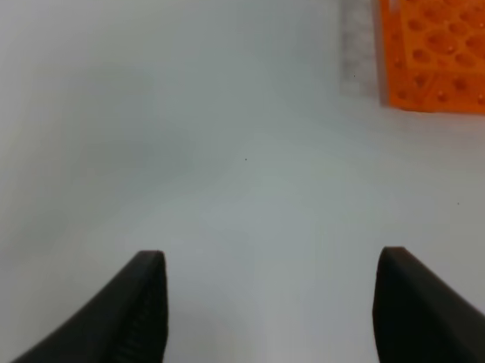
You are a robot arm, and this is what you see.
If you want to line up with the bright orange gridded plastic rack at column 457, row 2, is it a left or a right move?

Looks like right.

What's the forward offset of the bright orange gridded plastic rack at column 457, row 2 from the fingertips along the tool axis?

39.1 cm along the approach axis.

